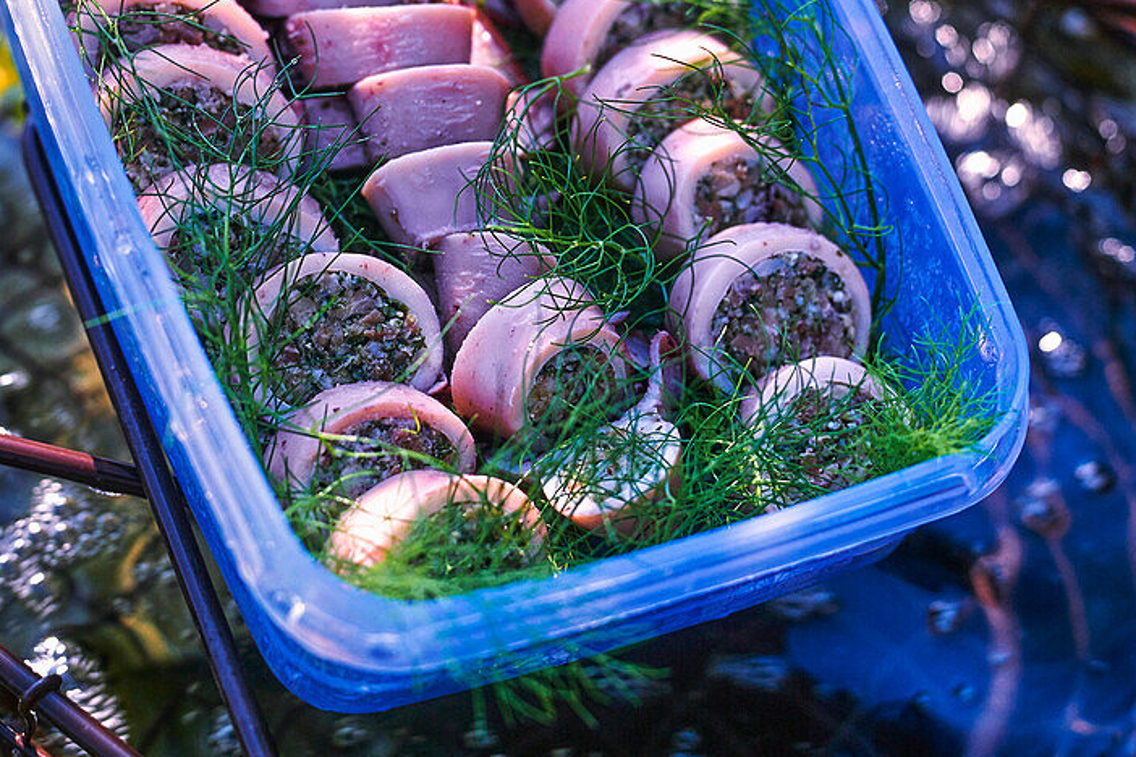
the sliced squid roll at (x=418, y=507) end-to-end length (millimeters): 39
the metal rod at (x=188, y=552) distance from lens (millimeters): 517
